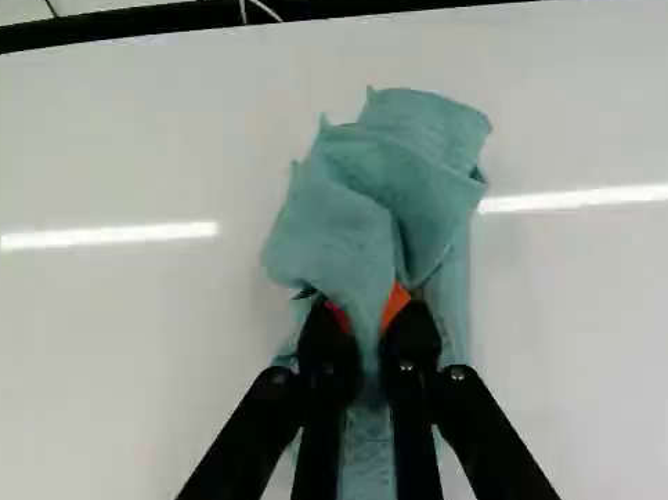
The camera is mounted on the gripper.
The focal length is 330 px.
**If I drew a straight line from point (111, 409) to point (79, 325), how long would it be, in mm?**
56

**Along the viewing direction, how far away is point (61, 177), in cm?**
25.1

